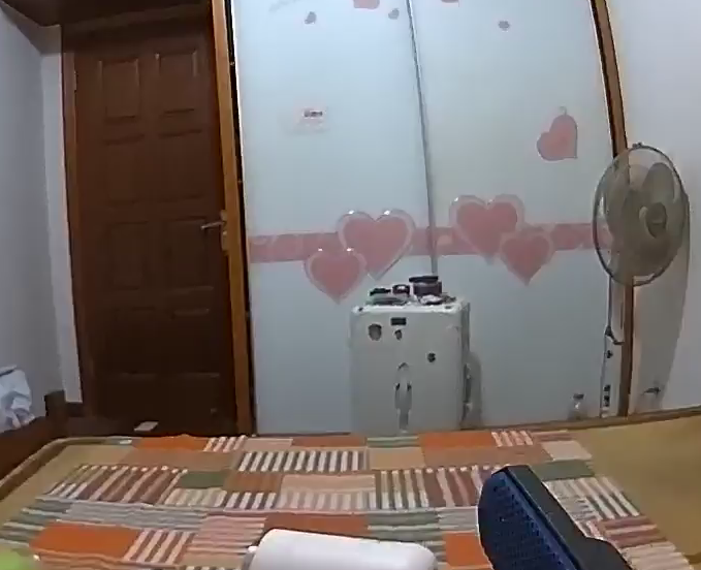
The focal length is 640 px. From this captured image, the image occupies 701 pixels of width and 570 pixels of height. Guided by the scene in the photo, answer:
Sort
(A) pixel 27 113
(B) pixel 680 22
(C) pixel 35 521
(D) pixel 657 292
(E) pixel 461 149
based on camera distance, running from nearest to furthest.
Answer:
(C) pixel 35 521 → (B) pixel 680 22 → (D) pixel 657 292 → (E) pixel 461 149 → (A) pixel 27 113

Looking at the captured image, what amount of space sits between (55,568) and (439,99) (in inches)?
80.28

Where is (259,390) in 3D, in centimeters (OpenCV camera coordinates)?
(-34.2, 40.5, 240.6)

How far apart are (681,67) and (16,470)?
2.261 metres

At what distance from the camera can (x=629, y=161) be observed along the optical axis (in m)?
1.853

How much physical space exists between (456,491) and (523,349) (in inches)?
50.78

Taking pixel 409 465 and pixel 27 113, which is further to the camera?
pixel 27 113

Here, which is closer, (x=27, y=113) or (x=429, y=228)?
(x=429, y=228)

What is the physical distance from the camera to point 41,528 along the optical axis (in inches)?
39.61

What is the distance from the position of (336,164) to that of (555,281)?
95.2 cm

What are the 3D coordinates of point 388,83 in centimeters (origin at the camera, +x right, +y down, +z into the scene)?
(16.5, -75.7, 234.3)

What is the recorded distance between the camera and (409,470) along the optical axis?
4.351 feet

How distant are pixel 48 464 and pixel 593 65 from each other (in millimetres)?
2360

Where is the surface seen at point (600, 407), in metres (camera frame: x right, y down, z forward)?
(1.016, 0.470, 2.387)

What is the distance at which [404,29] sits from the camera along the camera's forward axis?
2326 mm

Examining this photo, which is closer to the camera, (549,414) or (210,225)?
(549,414)

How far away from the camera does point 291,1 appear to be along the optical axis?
2.316 m

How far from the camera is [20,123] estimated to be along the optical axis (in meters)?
2.602

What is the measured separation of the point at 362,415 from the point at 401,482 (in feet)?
2.664

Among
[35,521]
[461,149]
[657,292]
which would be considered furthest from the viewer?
[461,149]

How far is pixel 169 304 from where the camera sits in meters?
2.974

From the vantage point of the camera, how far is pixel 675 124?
76.33 inches

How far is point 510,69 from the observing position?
233.7cm
